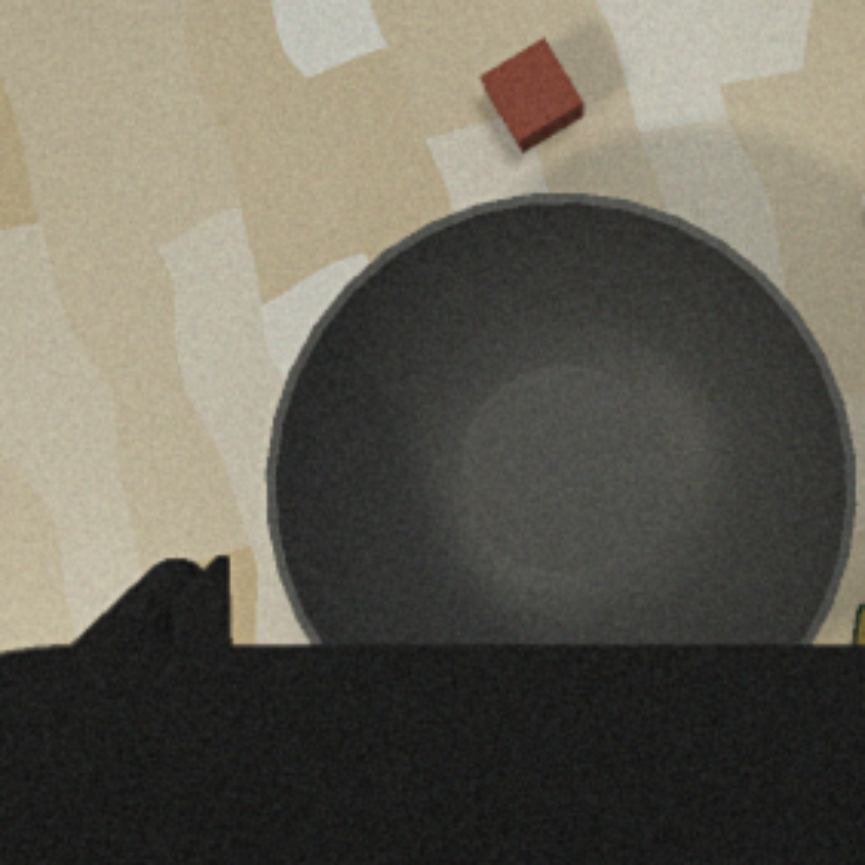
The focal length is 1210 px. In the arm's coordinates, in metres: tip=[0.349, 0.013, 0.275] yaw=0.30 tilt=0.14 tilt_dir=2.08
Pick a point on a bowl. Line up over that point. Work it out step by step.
Bowl: pixel (559, 440)
Where the gripper would land: (579, 442)
Gap right in the image: about -0.006 m
Gap up in the image: about 0.001 m
Image right, in the arm's axes = (cos(yaw), sin(yaw)) = (cos(0.30), sin(0.30)) = (0.955, 0.296)
Image up, in the arm's axes = (-sin(yaw), cos(yaw)) = (-0.296, 0.955)
Move = gap right * image right + gap up * image up = -0.006 * (0.955, 0.296) + 0.001 * (-0.296, 0.955) = (-0.006, -0.001) m
New position = tip + move = (0.349, 0.013) + (-0.006, -0.001) = (0.343, 0.012) m
Length of the move = sqrt((-0.006)^2 + (-0.001)^2) = 0.006 m
Lined up to begin with (within 0.02 m)? 0.006 < 0.02, so yes
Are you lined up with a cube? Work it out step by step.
Cube: pixel (532, 96)
Where the gripper would land: (579, 442)
Gap right in the image: about -0.015 m
Gap up in the image: about 0.114 m
Image right, in the arm's axes = (cos(yaw), sin(yaw)) = (cos(0.30), sin(0.30)) = (0.955, 0.296)
Image up, in the arm's axes = (-sin(yaw), cos(yaw)) = (-0.296, 0.955)
Move = gap right * image right + gap up * image up = -0.015 * (0.955, 0.296) + 0.114 * (-0.296, 0.955) = (-0.048, 0.104) m
New position = tip + move = (0.349, 0.013) + (-0.048, 0.104) = (0.301, 0.117) m
Length of the move = sqrt((-0.048)^2 + 0.104^2) = 0.115 m
Lined up (within 0.02 m)? 0.115 >= 0.02, so no
